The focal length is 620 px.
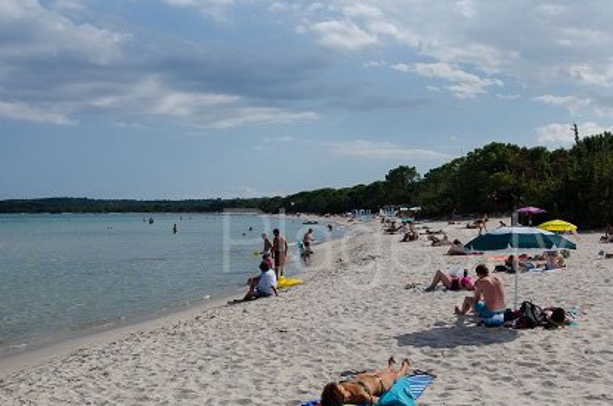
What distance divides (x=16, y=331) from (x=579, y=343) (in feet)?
41.1

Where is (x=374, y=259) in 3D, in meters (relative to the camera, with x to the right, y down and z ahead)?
(2.74, 2.26, 24.64)

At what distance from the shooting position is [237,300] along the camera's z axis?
643 inches

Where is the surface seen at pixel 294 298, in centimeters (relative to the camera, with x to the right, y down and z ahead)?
(-27, 228, 1465)

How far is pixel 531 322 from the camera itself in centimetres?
871

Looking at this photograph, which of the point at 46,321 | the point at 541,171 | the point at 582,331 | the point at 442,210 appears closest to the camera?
the point at 582,331

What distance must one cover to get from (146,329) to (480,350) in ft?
26.9

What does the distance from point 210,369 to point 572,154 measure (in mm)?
37193

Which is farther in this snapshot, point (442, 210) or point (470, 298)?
point (442, 210)

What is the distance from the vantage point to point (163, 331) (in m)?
12.1

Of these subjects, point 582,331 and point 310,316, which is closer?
point 582,331

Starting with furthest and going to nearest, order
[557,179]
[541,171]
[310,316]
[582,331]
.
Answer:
[541,171]
[557,179]
[310,316]
[582,331]

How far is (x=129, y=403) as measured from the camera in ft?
22.1

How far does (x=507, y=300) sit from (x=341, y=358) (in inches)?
211

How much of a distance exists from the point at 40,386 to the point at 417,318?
5765mm

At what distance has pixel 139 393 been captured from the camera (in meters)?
7.14

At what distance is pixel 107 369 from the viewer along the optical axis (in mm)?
8736

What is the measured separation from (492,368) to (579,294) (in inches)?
226

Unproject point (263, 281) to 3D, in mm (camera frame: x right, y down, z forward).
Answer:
(-1098, 2039, 16152)

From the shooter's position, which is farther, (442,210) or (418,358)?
(442,210)

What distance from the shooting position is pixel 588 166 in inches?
1406

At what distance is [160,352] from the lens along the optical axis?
963cm

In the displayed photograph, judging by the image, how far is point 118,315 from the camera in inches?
665
